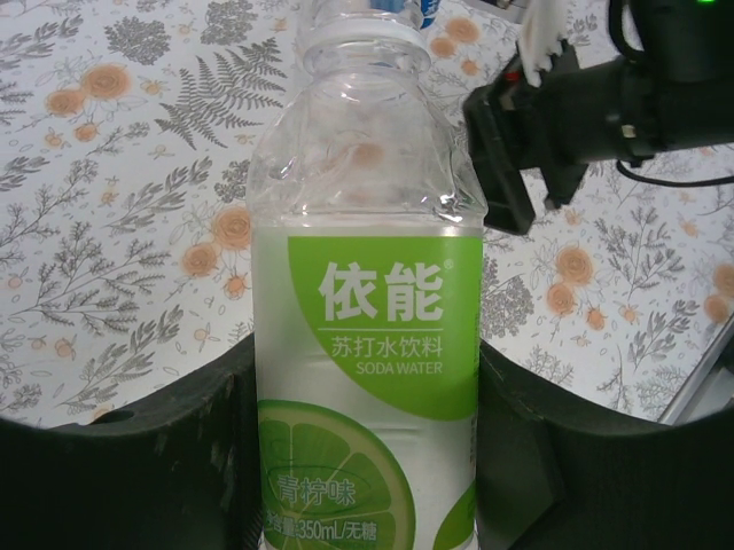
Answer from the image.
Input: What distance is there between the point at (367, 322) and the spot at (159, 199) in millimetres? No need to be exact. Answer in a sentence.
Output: The real-world distance between the point at (367, 322) and the spot at (159, 199) is approximately 358 millimeters.
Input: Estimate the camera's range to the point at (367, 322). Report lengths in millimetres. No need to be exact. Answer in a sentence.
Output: Relative to the camera, the point at (367, 322) sits at a depth of 93 millimeters.
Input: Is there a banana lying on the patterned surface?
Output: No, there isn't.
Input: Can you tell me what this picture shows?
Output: A clear plastic bottle with a green and white label is held between dark gripper fingers above a floral-patterned surface, with another dark device at the upper right.
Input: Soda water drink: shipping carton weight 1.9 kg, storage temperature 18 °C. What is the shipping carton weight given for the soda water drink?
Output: 1.9 kg
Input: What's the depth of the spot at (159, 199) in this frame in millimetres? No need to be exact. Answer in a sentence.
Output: The camera depth at the spot at (159, 199) is 393 millimeters.
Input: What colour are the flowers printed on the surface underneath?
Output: The printed flowers are a soft orange.
